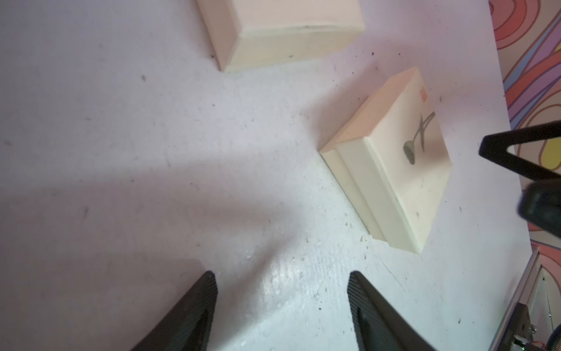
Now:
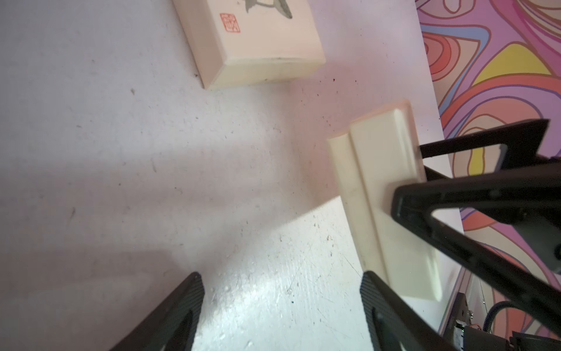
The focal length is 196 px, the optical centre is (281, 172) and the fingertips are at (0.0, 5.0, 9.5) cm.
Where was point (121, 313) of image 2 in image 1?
[137, 316]
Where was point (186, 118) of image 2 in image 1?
[201, 106]
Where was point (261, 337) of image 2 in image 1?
[284, 345]
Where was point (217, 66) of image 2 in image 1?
[232, 41]
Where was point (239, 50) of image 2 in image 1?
[257, 18]
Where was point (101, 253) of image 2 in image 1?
[116, 254]
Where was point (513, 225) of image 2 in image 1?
out of view
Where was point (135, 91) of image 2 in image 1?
[146, 77]
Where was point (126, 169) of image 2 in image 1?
[138, 164]
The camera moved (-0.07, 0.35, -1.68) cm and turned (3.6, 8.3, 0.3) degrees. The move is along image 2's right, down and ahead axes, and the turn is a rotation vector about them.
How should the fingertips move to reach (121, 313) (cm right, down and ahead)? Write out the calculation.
In image 1: (137, 316)
Lens distortion: small
With the camera's turn undone = (137, 316) rotated by (-3.6, -8.3, -0.3) degrees = (78, 359)
Disparity in y = 359 - 313 = 46 px
Pixels from centre = 359 - 172 = 187 px
Depth = (focal length × move down - pixels from centre × move ahead) / disparity = (196 × 0.35 - 187 × (-1.68)) / 46 = (68.6 - (-314.16)) / 46 = 382.76 / 46 = 8.3 cm
Right of the camera ≈ -6.8 cm
Down from the camera ≈ 5.6 cm
Offset = (right, down, depth) - fingertips = (-6.8, 5.6, 8.3) - (0.0, 5.0, 9.5) = (-6.8, 0.6, -1.2) cm
If I closed now, would that point be between the fingertips? no
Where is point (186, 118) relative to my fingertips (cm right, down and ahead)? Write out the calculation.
In image 1: (201, 106)
Lens distortion: small
With the camera's turn undone = (201, 106) rotated by (-3.6, -8.3, -0.3) degrees = (167, 116)
Disparity in x = 167 - 186 = -19 px
Pixels from centre = 167 - 281 = -114 px
Depth = (focal length × move right - pixels from centre × move ahead) / disparity = (196 × (-0.07) - (-114) × (-1.68)) / (-19) = (-13.72 - 191.52) / (-19) = -205.24 / (-19) = 10.8 cm
Right of the camera ≈ -5.2 cm
Down from the camera ≈ -2.8 cm
Offset = (right, down, depth) - fingertips = (-5.2, -2.8, 10.8) - (0.0, 5.0, 9.5) = (-5.2, -7.8, 1.3) cm
If I closed now, would that point be between the fingertips? no
